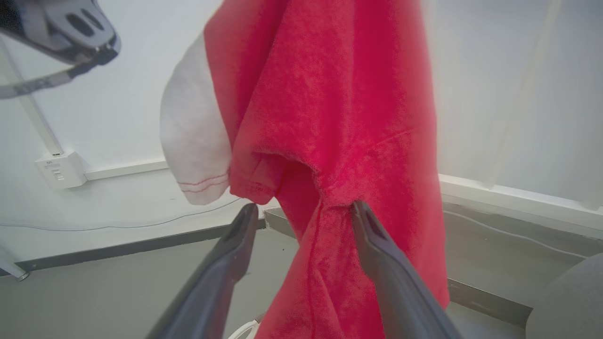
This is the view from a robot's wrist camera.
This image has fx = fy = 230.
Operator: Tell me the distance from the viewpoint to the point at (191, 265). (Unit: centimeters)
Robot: Approximately 78.6 cm.
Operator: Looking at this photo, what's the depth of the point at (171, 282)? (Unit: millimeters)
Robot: Maybe 728 mm.
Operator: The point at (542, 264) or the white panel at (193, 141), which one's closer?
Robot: The white panel at (193, 141).
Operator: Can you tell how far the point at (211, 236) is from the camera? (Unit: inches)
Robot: 35.2 in, roughly.
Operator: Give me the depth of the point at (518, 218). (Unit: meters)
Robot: About 0.699 m.
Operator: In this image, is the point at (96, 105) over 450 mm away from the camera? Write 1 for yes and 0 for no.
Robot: 1
